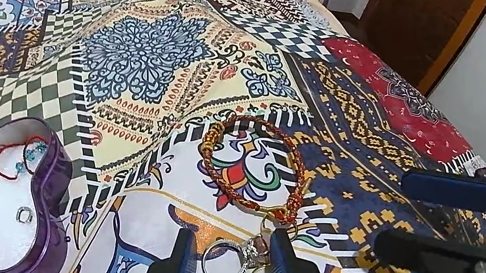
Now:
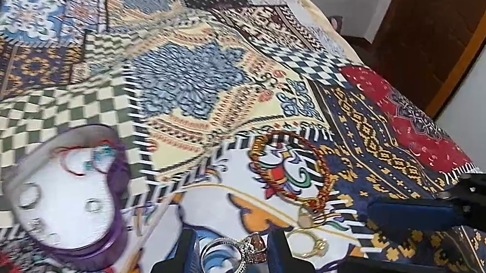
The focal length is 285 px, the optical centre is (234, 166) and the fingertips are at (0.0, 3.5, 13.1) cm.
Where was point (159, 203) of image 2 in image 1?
[98, 209]
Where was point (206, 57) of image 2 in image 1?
[166, 30]
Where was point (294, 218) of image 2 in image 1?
[255, 234]
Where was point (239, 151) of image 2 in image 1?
[189, 144]
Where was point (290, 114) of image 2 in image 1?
[257, 94]
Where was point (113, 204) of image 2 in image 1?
[43, 213]
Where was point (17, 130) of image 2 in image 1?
out of view
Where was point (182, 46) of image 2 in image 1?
[141, 20]
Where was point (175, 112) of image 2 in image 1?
[123, 96]
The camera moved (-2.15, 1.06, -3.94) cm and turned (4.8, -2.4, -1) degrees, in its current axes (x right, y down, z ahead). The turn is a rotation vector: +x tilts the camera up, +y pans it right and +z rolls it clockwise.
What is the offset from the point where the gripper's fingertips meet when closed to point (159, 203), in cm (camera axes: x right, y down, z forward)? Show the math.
Same point in image 1: (98, 209)
Lens distortion: too large to triangulate
Depth by eye ~ 19.4 cm
Right of the camera ~ -5.3 cm
Down from the camera ~ 2.6 cm
Offset = (right, down, depth) - fingertips = (-5.3, 2.6, 19.4) - (0.0, 3.5, 13.1) = (-5.3, -0.9, 6.3) cm
Between the fingers? no
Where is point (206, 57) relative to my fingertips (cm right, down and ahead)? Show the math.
Same point in image 1: (166, 30)
Lens distortion: too large to triangulate
Depth by eye ~ 30.3 cm
Right of the camera ~ -3.1 cm
Down from the camera ~ -12.4 cm
Offset = (right, down, depth) - fingertips = (-3.1, -12.4, 30.3) - (0.0, 3.5, 13.1) = (-3.1, -15.9, 17.2) cm
Between the fingers? no
